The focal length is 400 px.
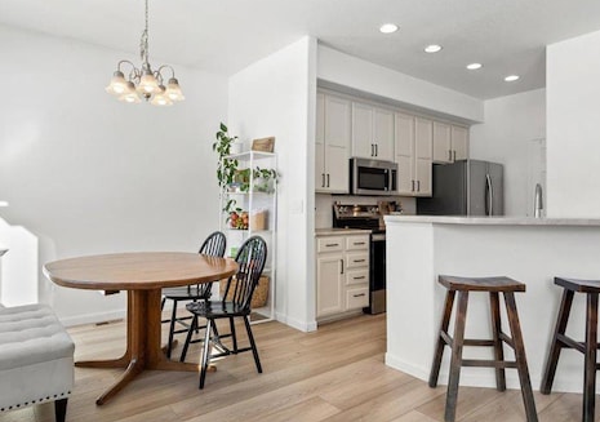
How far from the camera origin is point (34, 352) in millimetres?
1915

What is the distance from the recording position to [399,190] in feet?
16.4

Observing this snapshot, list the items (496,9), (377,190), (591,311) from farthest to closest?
(377,190) > (496,9) > (591,311)

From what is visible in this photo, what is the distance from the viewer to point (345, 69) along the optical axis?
162 inches

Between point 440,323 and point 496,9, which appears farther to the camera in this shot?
point 496,9

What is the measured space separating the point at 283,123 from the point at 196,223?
152 cm

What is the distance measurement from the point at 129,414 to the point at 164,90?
1978 millimetres

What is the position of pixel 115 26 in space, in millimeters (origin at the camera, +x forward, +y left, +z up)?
(3537, 1575, 1577)

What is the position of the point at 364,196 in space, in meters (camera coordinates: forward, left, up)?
(5.06, -0.81, 0.18)

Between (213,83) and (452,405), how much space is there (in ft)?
13.3

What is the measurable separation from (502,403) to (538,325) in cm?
52

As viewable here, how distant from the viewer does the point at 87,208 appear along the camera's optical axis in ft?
12.9

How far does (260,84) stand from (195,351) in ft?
9.10

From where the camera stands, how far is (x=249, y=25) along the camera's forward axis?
350 centimetres

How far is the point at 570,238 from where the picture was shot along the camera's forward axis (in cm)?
236

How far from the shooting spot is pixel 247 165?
461 centimetres

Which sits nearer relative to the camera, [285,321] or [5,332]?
[5,332]

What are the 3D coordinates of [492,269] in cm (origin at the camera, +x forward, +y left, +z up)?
(247, -119, -36)

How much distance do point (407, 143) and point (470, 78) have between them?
1.04 metres

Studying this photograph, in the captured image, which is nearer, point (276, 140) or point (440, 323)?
point (440, 323)

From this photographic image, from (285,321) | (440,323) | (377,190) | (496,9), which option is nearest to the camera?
(440,323)

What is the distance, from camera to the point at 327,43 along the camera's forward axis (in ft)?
12.7

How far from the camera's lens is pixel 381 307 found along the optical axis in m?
4.31
